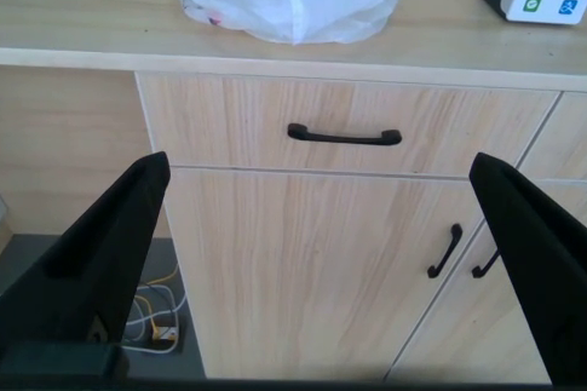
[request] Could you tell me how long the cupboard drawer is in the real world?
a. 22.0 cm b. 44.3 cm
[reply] b
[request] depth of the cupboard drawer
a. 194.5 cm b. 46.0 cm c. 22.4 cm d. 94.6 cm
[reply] b
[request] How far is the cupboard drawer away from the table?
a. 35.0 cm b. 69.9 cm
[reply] a
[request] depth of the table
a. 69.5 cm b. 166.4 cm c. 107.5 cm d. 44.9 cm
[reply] d
